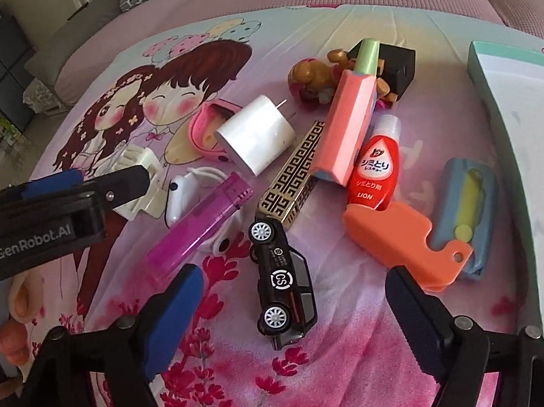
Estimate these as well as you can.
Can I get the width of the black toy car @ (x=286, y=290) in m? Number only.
0.026
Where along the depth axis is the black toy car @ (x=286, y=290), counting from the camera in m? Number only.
0.120
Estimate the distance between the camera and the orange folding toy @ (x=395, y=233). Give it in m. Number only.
0.129
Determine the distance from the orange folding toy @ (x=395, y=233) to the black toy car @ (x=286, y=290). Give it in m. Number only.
0.061
